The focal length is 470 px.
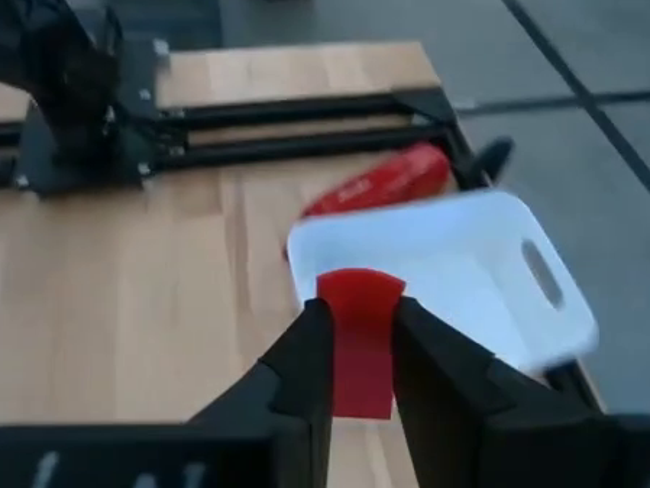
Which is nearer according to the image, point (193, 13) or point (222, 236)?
point (222, 236)

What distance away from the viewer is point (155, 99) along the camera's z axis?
0.486m

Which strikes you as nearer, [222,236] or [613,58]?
[222,236]

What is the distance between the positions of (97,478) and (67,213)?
46.2 centimetres

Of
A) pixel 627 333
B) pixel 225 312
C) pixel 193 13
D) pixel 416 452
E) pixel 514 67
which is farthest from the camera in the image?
pixel 514 67

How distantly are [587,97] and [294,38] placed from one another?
4.131 feet

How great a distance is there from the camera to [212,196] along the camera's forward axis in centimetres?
46.1

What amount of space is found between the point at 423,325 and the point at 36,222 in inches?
17.40

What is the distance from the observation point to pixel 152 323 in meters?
0.383

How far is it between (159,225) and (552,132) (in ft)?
5.858

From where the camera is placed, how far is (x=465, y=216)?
0.399 meters

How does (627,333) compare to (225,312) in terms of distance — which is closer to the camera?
(225,312)

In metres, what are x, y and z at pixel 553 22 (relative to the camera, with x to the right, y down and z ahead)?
(1.119, -1.083, 2.285)

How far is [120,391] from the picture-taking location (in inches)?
13.82

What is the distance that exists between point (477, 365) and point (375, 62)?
1.893 feet

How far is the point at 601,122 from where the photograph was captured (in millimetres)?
1887

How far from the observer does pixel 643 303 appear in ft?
4.639

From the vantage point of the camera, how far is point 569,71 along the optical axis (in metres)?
2.067

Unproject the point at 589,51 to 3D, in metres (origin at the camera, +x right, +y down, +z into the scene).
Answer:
(1.226, -0.891, 2.162)

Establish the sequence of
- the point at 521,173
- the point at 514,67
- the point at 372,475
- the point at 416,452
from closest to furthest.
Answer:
the point at 416,452 < the point at 372,475 < the point at 521,173 < the point at 514,67

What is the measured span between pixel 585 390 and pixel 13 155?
54.5 cm

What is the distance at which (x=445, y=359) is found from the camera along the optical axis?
7.7 centimetres

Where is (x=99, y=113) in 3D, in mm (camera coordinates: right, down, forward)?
(-199, -115, 410)
